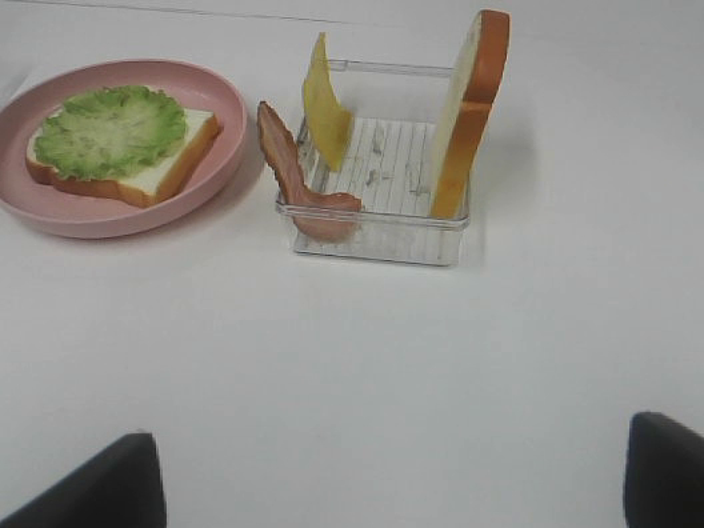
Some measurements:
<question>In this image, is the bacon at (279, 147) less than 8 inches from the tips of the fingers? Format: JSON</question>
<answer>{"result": false}</answer>
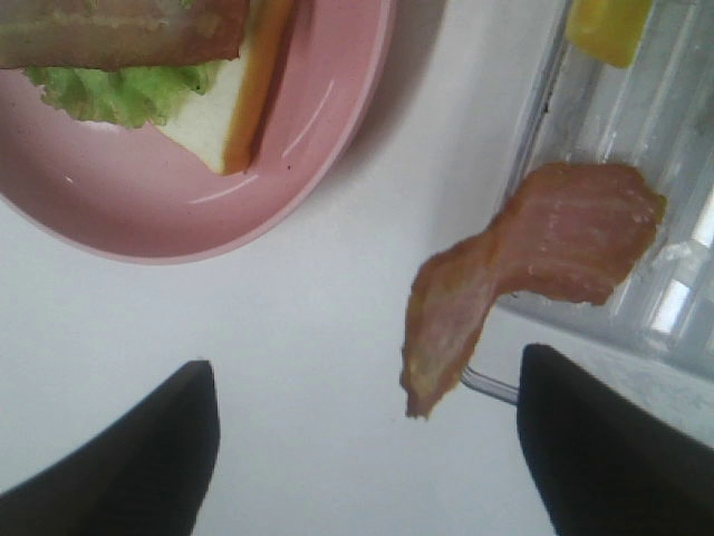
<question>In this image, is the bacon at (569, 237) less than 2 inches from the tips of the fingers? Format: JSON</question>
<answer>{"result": false}</answer>
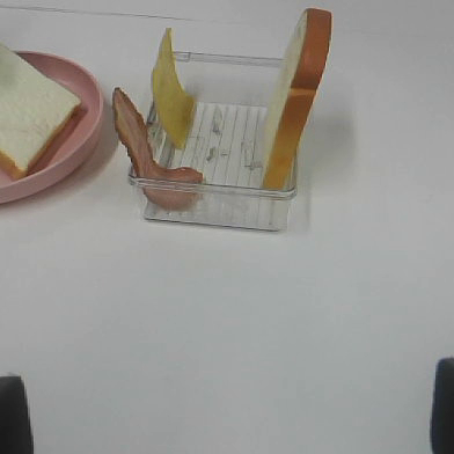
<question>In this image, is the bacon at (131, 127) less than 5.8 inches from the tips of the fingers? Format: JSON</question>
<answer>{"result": false}</answer>
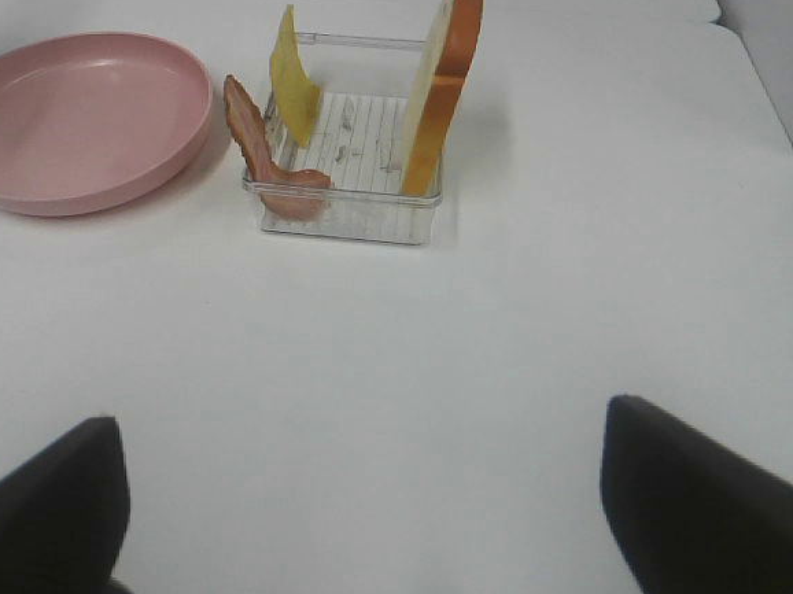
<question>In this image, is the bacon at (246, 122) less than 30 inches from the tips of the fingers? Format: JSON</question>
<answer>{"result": true}</answer>
